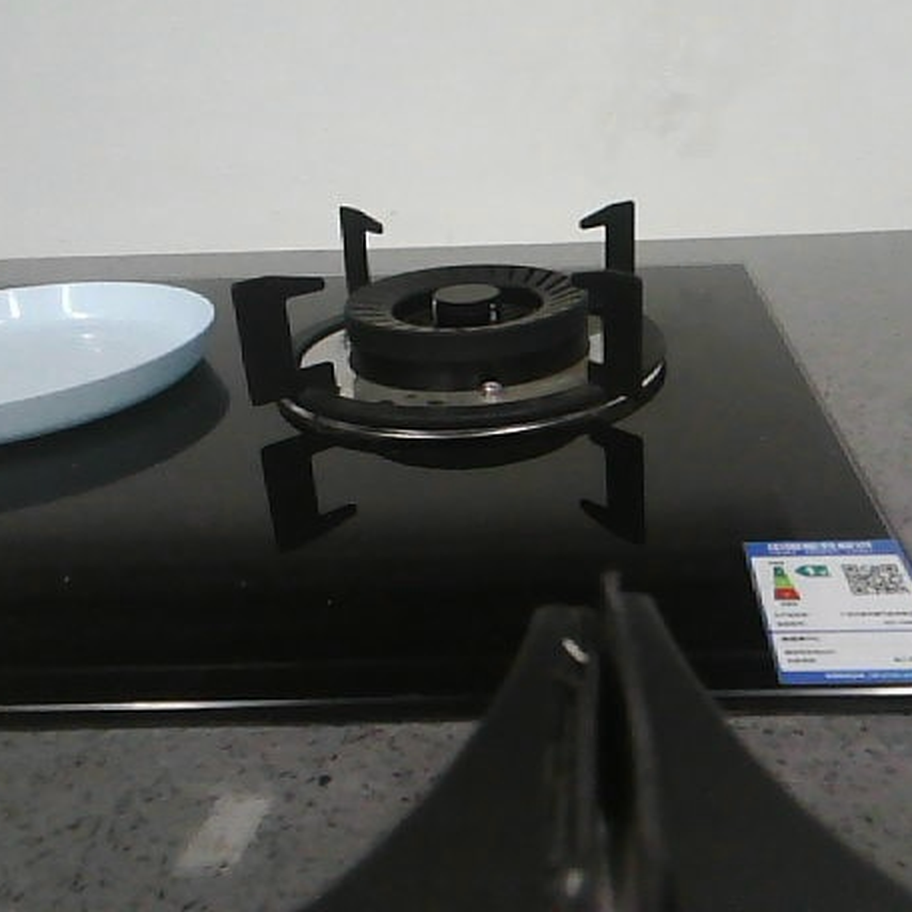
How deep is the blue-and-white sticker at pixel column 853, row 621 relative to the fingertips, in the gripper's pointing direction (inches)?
Close to 4.9 inches.
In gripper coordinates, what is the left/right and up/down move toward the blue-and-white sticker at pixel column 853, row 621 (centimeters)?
Shift 6.8 centimeters right and 7.2 centimeters down.
